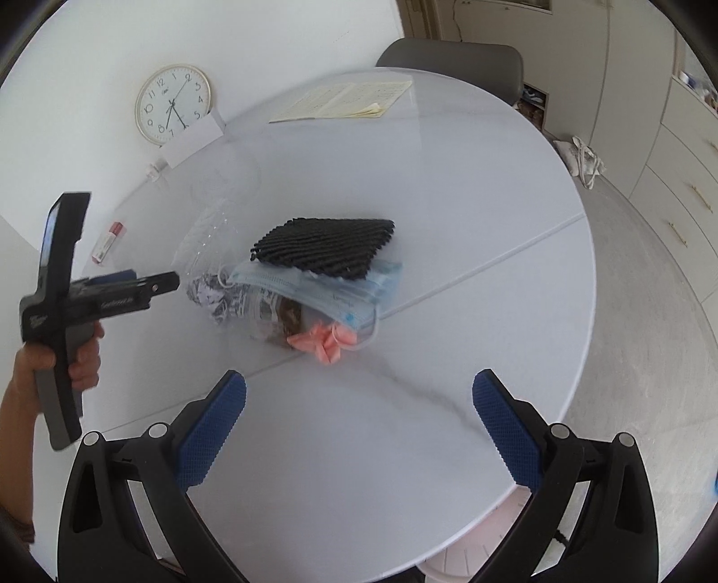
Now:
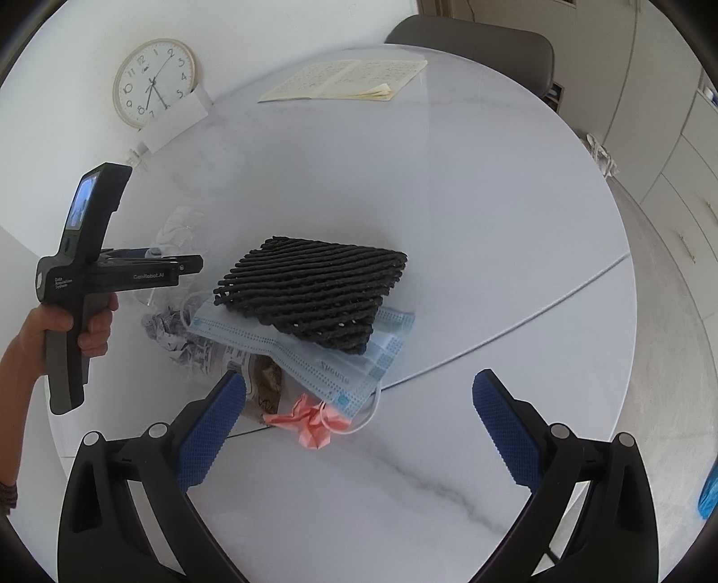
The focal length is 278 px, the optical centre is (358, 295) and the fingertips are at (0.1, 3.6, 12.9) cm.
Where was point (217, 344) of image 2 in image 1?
[252, 287]
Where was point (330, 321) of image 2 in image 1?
[337, 266]
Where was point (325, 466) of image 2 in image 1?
[336, 381]
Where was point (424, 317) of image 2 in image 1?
[410, 265]
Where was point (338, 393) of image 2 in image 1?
[346, 313]
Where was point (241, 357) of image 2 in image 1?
[271, 297]
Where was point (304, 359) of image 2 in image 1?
[319, 294]
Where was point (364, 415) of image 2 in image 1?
[366, 330]
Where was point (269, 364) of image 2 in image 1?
[290, 306]
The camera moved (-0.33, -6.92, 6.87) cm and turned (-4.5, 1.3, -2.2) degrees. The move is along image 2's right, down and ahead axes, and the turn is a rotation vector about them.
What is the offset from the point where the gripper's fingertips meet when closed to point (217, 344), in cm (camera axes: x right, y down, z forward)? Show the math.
In image 1: (252, 287)
Lens distortion: too large to triangulate
Estimated depth: about 19.4 cm
Right of the camera: about -11.0 cm
Down from the camera: about 3.8 cm
Offset = (right, down, depth) - fingertips = (-11.0, 3.8, 19.4) - (0.1, 3.6, 12.9) = (-11.1, 0.2, 6.5) cm
Would closing now pinch that exact spot? no
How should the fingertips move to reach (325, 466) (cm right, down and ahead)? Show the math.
In image 1: (336, 381)
Lens distortion: too large to triangulate
Estimated depth: about 18.1 cm
Right of the camera: about -2.5 cm
Down from the camera: about 13.0 cm
Offset = (right, down, depth) - fingertips = (-2.5, 13.0, 18.1) - (0.1, 3.6, 12.9) = (-2.6, 9.4, 5.2) cm
Would closing now pinch that exact spot? no
